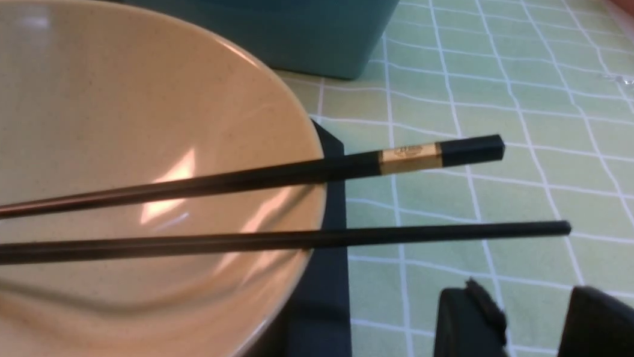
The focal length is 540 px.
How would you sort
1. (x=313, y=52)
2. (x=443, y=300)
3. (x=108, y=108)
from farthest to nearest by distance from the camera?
(x=313, y=52)
(x=108, y=108)
(x=443, y=300)

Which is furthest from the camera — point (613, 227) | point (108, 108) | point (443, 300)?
point (613, 227)

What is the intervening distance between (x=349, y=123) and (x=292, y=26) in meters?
0.07

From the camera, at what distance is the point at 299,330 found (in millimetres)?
210

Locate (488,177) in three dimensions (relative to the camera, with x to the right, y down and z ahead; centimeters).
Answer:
(10.6, 0.0, 33.7)

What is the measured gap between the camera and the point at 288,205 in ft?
0.70

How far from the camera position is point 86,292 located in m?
0.24

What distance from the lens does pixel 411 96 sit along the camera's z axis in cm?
39.6

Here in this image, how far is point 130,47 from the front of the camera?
261 mm

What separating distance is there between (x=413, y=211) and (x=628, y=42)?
0.33 m

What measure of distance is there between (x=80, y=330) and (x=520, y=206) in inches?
9.49

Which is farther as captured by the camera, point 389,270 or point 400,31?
point 400,31

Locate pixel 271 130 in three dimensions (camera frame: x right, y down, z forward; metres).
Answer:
(-0.020, -0.021, 0.239)

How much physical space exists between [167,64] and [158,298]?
0.360 feet

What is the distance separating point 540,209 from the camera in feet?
1.05

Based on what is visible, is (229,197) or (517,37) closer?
(229,197)

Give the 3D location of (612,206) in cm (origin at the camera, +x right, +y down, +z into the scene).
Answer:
(17.8, 1.7, 32.9)

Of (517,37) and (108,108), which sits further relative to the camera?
(517,37)

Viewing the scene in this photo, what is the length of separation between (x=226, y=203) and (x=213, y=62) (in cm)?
6.7

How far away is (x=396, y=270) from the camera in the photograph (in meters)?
0.28

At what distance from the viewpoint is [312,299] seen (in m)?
0.22

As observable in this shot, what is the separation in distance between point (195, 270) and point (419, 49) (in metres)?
0.29

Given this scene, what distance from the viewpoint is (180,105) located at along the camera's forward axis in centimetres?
26.7
